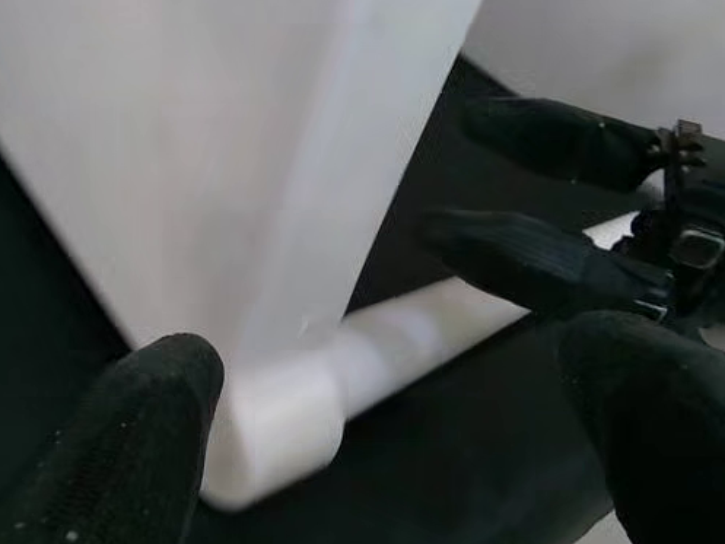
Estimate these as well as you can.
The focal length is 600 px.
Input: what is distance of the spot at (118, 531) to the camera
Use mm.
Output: Close to 63 mm.
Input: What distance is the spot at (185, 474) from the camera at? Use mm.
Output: The spot at (185, 474) sits about 77 mm away.
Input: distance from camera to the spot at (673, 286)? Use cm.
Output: Approximately 17.8 cm.
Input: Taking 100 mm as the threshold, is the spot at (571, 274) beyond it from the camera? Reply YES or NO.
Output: YES
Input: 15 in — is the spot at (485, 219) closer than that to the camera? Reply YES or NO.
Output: YES
